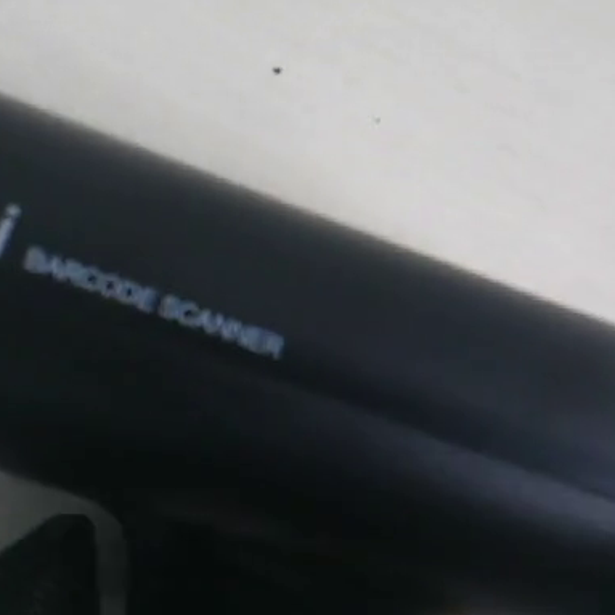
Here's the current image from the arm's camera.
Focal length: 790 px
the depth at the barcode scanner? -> about 7.6 cm
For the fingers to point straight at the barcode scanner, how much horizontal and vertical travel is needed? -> 0.1 cm right / 3.7 cm up
